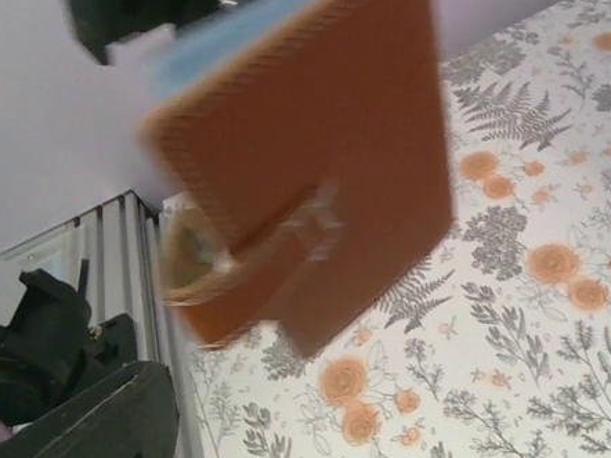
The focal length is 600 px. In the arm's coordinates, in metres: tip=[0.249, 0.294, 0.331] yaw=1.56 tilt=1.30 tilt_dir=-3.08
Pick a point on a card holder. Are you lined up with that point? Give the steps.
Card holder: at (318, 147)
Spot straight below the gripper: below the picture
Offset right in the picture ≈ -0.014 m
Offset up in the picture ≈ 0.046 m
Picture right, in the arm's axes = (cos(yaw), sin(yaw)) = (cos(1.56), sin(1.56)) = (0.011, 1.000)
Picture up, in the arm's axes = (-sin(yaw), cos(yaw)) = (-1.000, 0.011)
Move = offset right × picture right + offset up × picture up = -0.014 × (0.011, 1.000) + 0.046 × (-1.000, 0.011) = (-0.046, -0.013) m
New position = tip + move = (0.249, 0.294) + (-0.046, -0.013) = (0.203, 0.281) m
Length of the move = √((-0.046)² + (-0.013)²) = 0.048 m
Lined up (within 0.02 m)? 0.048 ≥ 0.02, so no
